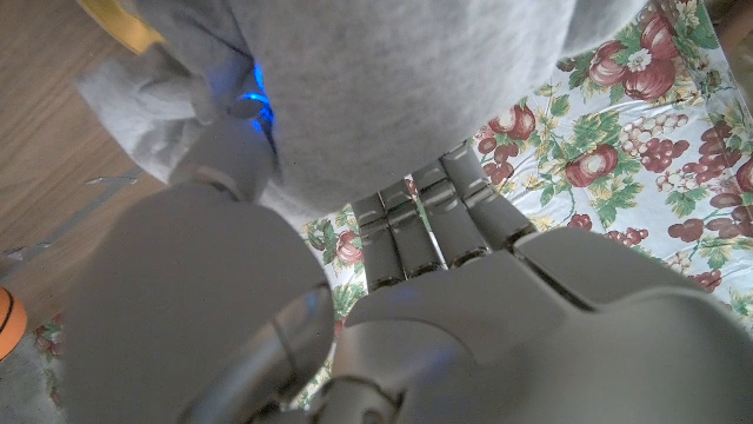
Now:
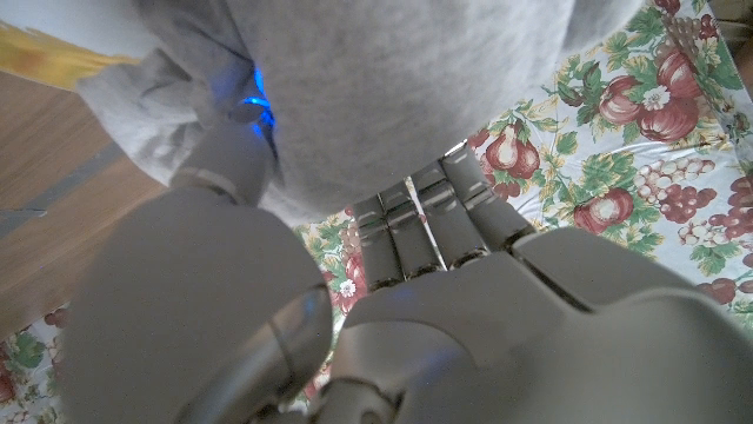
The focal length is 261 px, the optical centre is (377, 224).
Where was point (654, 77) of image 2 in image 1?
[638, 40]
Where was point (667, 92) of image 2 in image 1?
[649, 54]
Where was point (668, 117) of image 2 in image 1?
[650, 77]
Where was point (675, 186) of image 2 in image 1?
[654, 140]
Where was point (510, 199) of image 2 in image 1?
[509, 159]
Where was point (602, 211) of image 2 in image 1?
[591, 165]
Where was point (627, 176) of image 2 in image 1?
[613, 133]
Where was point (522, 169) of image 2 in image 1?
[520, 131]
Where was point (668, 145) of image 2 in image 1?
[649, 103]
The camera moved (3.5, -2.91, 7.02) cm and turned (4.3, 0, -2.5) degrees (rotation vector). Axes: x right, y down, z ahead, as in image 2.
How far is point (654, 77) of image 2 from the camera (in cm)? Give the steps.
Same point in image 1: (638, 40)
Lens distortion: small, but non-square pixels can throw off triangulation
Estimated depth ≈ 41.8 cm
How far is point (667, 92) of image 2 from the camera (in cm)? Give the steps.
Same point in image 1: (649, 54)
Lens distortion: small, but non-square pixels can throw off triangulation
Estimated depth ≈ 41.7 cm
